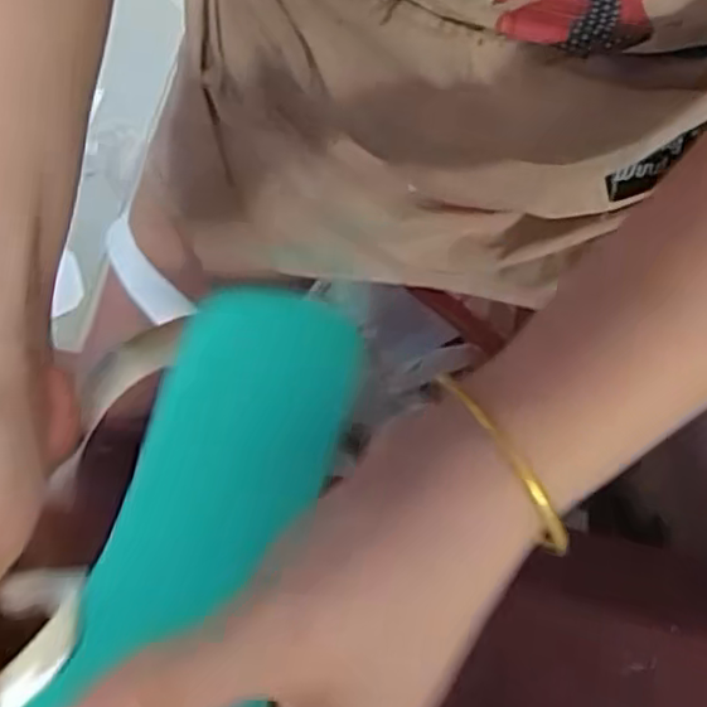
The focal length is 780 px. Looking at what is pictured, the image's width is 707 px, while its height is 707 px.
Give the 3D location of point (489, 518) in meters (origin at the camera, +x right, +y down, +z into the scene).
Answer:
(0.035, 0.039, 0.196)

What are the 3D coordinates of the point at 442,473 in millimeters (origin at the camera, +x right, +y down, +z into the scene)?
(24, 28, 202)

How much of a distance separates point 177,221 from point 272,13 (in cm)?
14.9

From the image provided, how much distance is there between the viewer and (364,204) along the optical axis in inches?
17.44

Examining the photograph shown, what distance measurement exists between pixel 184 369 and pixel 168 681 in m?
0.092

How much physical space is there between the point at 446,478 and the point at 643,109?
0.194 m

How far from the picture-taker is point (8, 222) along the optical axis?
0.244 meters

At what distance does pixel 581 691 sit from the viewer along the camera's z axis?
32.3cm

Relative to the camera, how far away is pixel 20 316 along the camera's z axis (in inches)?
9.45

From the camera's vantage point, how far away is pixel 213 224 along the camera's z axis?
0.482 m

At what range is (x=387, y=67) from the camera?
333 millimetres

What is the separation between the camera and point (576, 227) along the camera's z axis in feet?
1.297

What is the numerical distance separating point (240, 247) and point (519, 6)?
26.8 cm

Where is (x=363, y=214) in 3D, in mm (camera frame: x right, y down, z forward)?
(8, -83, 448)

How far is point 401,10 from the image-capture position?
30.6cm

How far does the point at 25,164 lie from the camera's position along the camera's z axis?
251mm

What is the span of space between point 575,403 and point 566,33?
15.7 cm
